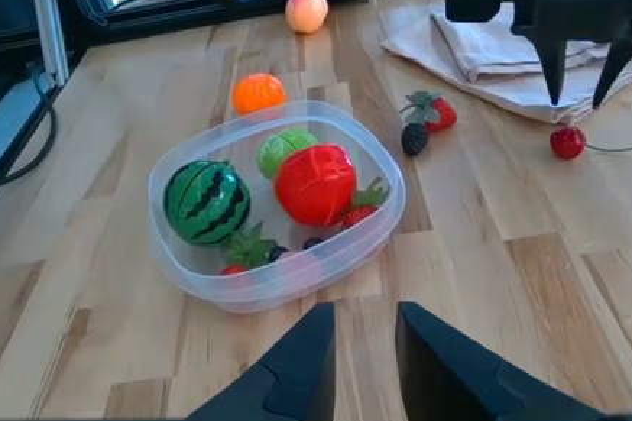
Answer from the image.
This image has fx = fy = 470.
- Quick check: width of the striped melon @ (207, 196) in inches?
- around 2.1 inches
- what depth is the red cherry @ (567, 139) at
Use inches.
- around 13.9 inches
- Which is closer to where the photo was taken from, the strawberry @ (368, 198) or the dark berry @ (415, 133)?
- the strawberry
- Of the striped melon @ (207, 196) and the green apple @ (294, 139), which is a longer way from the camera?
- the green apple
